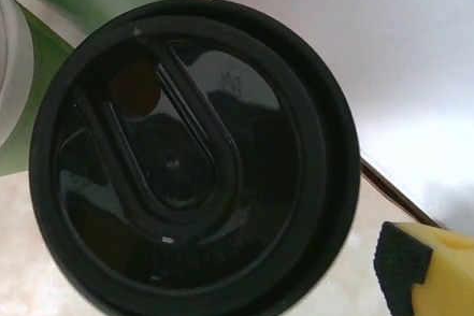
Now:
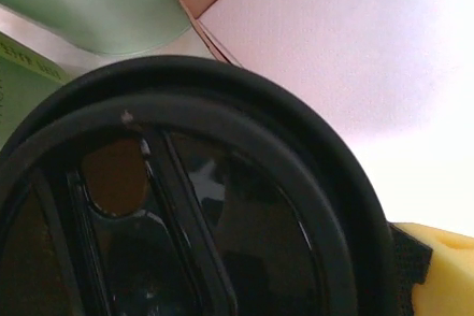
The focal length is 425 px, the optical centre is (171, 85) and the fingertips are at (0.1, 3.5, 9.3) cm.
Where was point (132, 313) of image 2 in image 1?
[163, 182]
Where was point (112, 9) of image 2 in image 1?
out of view
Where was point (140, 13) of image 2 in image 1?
out of view
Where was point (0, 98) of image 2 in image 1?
[41, 60]
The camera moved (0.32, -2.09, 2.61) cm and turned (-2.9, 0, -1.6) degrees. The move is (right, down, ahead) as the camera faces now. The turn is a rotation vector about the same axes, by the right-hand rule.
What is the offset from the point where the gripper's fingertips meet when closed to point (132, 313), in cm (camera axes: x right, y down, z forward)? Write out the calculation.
In image 1: (163, 182)
Lens distortion: small
Without the rotation = (163, 182) rotated by (2.9, 0, 1.6) degrees = (161, 159)
Disparity in y = 159 - 313 = -154 px
Pixels from centre = 159 - 85 = 74 px
Depth = (focal length · move down - pixels from centre · move ahead) / disparity = (425 · (-2.09) - 74 · 2.61) / (-154) = (-888.25 - 193.14) / (-154) = -1081.39 / (-154) = 7.0 cm
Right of the camera = (x - centre x) · depth / focal length = (132 - 171) · 7.0 / 425 = -0.6 cm
Down from the camera = (y - centre y) · depth / focal length = (313 - 85) · 7.0 / 425 = 3.8 cm
From the fingertips = (right, down, depth) - fingertips = (-0.6, 3.8, 7.0) - (0.1, 3.5, 9.3) = (-0.7, 0.3, -2.3) cm
Would closing now pinch that exact spot? yes
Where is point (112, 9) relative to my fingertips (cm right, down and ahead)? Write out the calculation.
In image 1: out of view, so can't triangulate
Depth ≈ 14.7 cm
Right of the camera = (x - centre x) · depth / focal length = (112 - 171) · 14.7 / 425 = -2.0 cm
Down from the camera = (y - centre y) · depth / focal length = (9 - 85) · 14.7 / 425 = -2.6 cm
From the fingertips = (right, down, depth) - fingertips = (-2.0, -2.6, 14.7) - (0.1, 3.5, 9.3) = (-2.1, -6.1, 5.4) cm
Would closing now pinch that exact spot? no
